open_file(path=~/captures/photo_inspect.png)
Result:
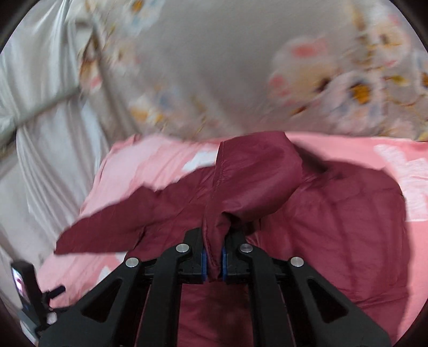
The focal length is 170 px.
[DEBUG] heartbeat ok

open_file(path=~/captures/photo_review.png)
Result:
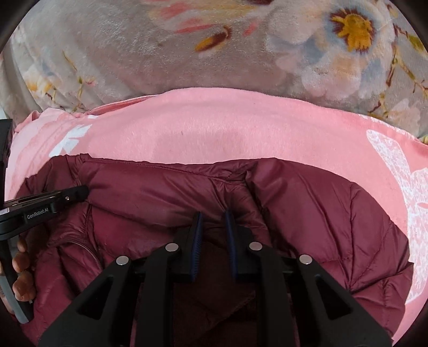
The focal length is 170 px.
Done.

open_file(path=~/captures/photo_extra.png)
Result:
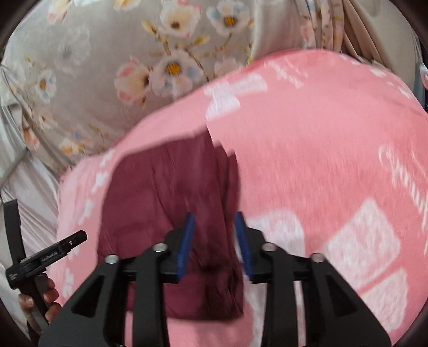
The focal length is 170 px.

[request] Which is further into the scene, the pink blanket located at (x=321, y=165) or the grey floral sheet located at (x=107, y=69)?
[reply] the grey floral sheet
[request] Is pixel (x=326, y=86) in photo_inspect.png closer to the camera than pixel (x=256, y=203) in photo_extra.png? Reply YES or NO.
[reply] NO
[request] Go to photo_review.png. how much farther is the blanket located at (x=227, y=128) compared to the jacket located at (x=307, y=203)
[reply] approximately 7.3 cm
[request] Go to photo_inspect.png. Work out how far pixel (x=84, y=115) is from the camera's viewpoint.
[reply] approximately 47.8 cm
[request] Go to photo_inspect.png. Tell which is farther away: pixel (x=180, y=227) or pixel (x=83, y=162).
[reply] pixel (x=83, y=162)
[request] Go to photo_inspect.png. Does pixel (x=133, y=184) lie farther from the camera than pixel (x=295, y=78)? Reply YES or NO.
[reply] YES
